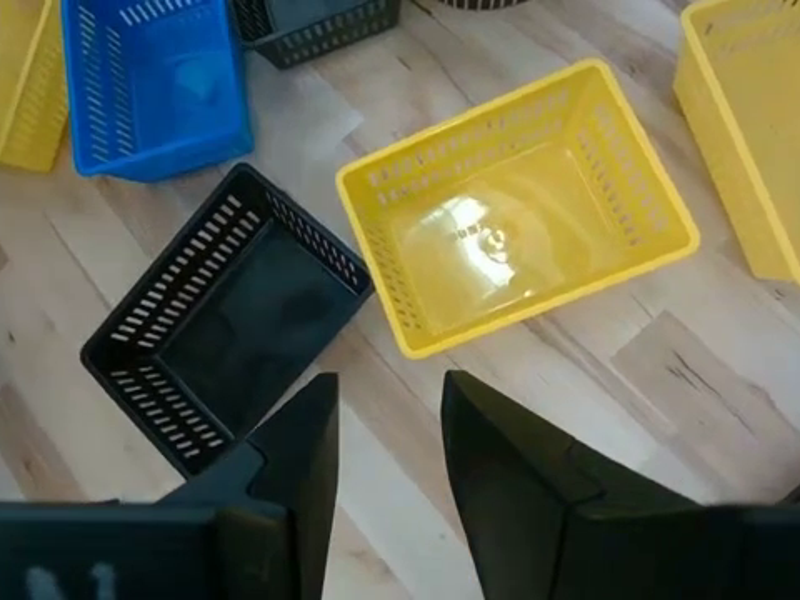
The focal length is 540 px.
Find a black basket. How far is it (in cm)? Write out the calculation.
Position in the image: (292, 30)
Edge pixels: (240, 34), (374, 34)
Size in the image = 374 - 240 = 134 px
Real size ~ 8.9 cm
Distance from the camera = focal length * real size / size in the image = 540 * 8.9 / 134 = 35.9 cm
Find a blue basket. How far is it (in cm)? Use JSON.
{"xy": [152, 49], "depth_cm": 41.2}
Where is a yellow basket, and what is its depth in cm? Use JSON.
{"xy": [519, 209], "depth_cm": 33.2}
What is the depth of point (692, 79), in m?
0.283
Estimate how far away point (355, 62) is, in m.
0.371
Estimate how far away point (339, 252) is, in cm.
31.0
